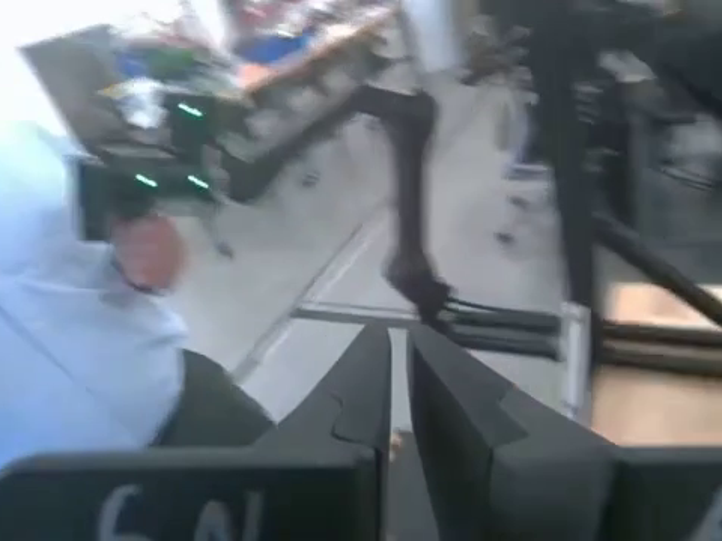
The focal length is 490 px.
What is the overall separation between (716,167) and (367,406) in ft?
9.16

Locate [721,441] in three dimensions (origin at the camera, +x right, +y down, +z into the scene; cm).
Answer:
(40.6, 19.3, 55.3)

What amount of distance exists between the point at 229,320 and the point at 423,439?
9.818 feet

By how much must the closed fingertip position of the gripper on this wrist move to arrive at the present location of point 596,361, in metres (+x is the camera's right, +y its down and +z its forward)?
(0.325, 0.110, 0.585)

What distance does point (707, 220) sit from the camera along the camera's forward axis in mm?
2021

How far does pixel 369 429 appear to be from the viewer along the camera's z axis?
62mm

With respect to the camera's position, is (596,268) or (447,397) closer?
(447,397)

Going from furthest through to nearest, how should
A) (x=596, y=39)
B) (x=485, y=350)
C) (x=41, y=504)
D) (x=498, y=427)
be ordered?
1. (x=485, y=350)
2. (x=596, y=39)
3. (x=498, y=427)
4. (x=41, y=504)

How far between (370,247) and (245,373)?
117.7 centimetres

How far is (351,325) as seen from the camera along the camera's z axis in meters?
2.50

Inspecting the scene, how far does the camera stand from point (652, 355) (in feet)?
2.17

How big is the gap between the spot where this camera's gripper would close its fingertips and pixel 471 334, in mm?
735

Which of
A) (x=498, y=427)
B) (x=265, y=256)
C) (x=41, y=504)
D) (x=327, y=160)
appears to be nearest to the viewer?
(x=41, y=504)

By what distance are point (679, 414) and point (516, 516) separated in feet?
2.20

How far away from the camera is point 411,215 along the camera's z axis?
755 mm

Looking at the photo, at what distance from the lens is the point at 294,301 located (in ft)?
9.49

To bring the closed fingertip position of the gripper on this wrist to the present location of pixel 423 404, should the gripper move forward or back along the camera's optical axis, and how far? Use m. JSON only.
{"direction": "back", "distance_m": 0.018}

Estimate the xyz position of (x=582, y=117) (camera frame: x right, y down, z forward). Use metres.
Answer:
(0.242, -0.166, 0.534)

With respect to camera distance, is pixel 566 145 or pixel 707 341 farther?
pixel 707 341

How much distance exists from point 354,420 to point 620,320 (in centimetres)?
79.5

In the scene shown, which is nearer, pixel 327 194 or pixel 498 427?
pixel 498 427

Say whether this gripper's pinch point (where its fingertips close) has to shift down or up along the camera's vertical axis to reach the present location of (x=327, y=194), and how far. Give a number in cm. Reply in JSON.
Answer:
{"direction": "up", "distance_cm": 68.1}

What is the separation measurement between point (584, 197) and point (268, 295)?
8.716 ft

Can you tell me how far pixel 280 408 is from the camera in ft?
7.04

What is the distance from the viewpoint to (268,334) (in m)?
2.68

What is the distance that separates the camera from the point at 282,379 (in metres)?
2.31

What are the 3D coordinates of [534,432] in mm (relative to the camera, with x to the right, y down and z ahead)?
(22, 21, 63)
